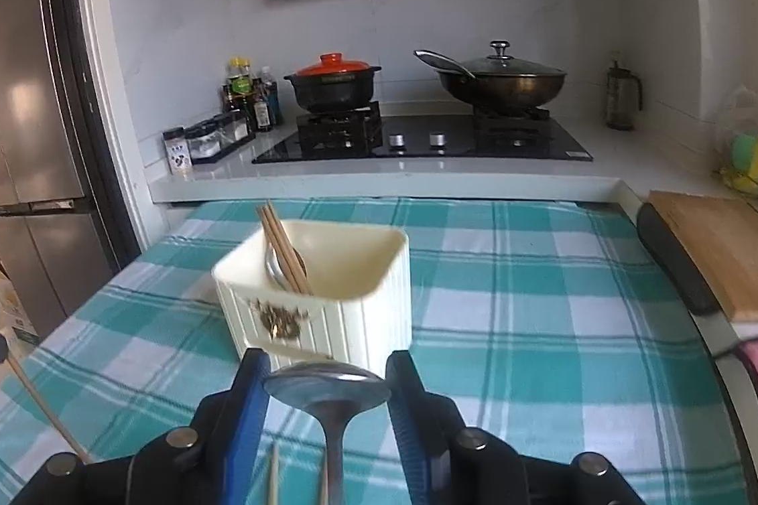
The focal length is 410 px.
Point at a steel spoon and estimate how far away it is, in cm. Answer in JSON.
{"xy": [329, 410], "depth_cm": 12.1}
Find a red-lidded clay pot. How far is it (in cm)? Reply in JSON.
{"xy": [334, 85], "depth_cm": 94.2}
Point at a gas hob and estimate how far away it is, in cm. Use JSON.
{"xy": [420, 137], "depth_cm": 93.1}
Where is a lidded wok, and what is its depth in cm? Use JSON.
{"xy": [496, 82], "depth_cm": 76.6}
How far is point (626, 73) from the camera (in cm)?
83.0
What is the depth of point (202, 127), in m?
0.996
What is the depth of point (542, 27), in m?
0.968
